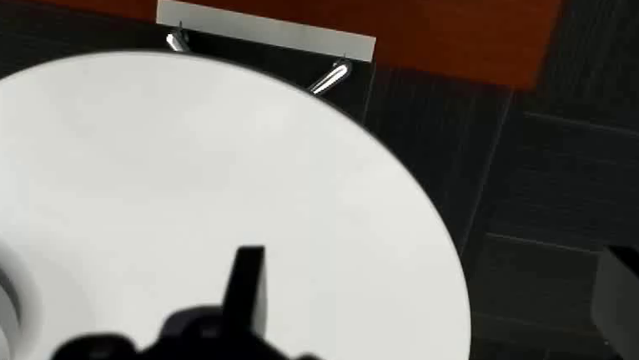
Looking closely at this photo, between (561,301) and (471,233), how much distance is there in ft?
1.008

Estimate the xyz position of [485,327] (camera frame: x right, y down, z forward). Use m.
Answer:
(0.426, 0.381, 1.568)

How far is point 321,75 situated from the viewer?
1.262 m

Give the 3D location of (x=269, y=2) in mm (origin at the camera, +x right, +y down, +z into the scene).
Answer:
(-95, -333, 1158)

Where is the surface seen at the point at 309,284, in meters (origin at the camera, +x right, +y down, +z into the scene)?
(-0.010, 0.102, 0.596)

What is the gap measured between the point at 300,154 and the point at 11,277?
1.002 ft

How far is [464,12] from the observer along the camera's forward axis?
3.816 feet

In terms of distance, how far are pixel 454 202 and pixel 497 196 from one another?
10.0 centimetres

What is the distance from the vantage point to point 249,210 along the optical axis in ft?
1.849

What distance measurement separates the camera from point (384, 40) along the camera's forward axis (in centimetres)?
118.4

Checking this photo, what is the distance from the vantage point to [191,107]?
524 millimetres

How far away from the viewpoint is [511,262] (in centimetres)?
149.2

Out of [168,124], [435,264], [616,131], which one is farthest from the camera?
[616,131]

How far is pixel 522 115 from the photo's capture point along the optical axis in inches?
53.20

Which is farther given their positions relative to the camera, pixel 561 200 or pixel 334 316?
pixel 561 200

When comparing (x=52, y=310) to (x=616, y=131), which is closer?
(x=52, y=310)

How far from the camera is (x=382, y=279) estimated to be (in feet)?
1.961

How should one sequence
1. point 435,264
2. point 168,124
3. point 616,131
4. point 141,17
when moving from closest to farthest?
point 168,124 → point 435,264 → point 141,17 → point 616,131

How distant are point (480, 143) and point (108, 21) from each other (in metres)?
0.858

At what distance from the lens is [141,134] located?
0.533 m

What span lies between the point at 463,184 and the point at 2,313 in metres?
1.066

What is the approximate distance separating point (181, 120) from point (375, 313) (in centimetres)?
26.8
